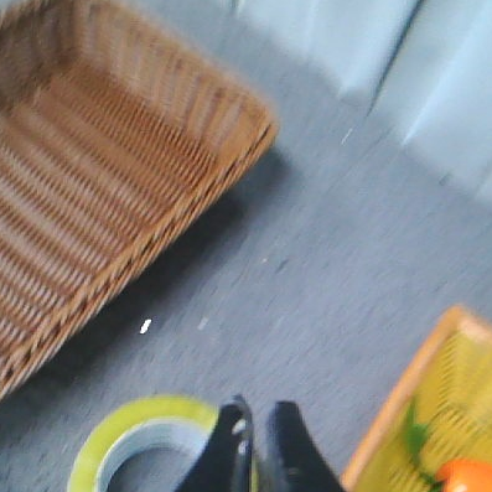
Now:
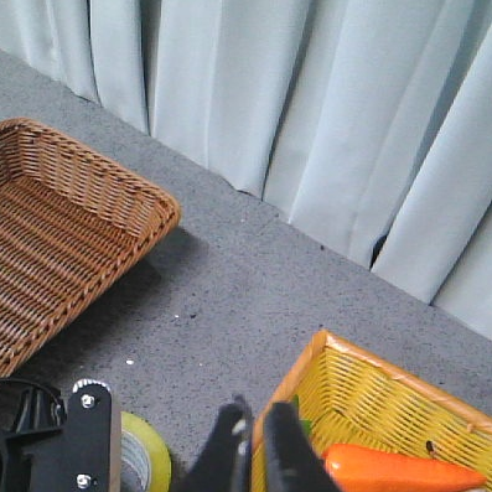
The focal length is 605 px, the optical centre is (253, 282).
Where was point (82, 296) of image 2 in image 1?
[152, 240]
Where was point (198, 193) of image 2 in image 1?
[293, 96]
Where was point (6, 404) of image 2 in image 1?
[57, 368]
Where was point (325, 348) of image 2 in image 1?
[456, 333]
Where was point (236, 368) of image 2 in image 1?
[332, 337]
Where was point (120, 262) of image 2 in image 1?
[200, 198]
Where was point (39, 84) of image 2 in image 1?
out of view
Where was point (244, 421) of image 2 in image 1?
on the gripper
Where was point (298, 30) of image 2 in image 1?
out of view
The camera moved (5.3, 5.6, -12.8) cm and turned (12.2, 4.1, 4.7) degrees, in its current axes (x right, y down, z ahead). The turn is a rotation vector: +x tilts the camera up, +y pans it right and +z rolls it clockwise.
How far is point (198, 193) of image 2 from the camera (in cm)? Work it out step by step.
Same point in image 1: (293, 96)
Lens distortion: small
Without the rotation = (293, 96) rotated by (-12.2, -4.1, -4.7) degrees = (239, 230)
Parallax in x = 239 − 198 = 41 px
Pixels from centre = 239 − 253 = -14 px
Depth = (focal length × move right − pixels from centre × move ahead) / parallax = (605 × 5.3 − (-14) × (-12.8)) / 41 = (3206.5 − 179.2) / 41 = 3027.3 / 41 = 73.8 cm
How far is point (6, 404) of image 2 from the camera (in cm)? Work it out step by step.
Same point in image 1: (57, 368)
Lens distortion: small
Without the rotation = (57, 368) rotated by (-12.2, -4.1, -4.7) degrees = (9, 529)
Parallax in y = 529 − 404 = 125 px
Pixels from centre = 529 − 282 = 247 px
Depth = (focal length × move down − pixels from centre × move ahead) / parallax = (605 × 5.6 − 247 × (-12.8)) / 125 = (3388 − (-3161.6)) / 125 = 6549.6 / 125 = 52.4 cm
